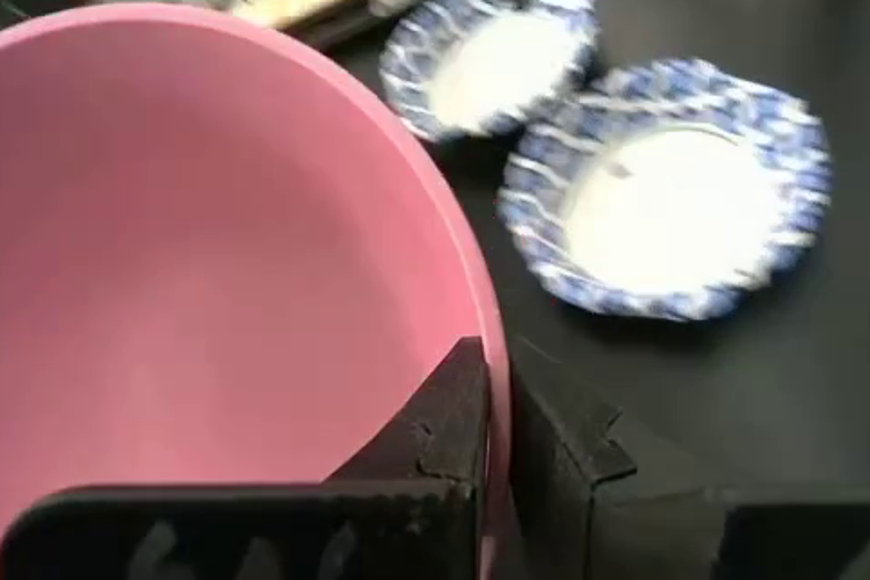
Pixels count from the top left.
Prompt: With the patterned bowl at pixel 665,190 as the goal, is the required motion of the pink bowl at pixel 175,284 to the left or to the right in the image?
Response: Right

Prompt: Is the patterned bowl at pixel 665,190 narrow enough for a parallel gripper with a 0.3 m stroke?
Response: Yes

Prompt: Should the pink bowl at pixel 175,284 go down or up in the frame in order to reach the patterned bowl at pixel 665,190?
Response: Up

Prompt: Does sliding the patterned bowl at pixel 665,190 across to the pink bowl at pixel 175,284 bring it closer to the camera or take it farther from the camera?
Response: Closer

